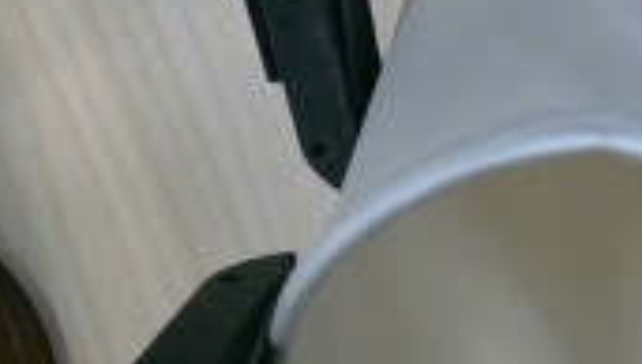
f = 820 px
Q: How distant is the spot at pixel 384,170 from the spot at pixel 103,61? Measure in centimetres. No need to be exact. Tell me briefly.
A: Just about 17 cm.
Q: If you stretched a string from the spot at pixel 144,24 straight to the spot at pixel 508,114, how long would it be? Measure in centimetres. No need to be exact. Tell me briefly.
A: About 18 cm.
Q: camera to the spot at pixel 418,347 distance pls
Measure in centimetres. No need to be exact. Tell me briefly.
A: It's 7 cm away.
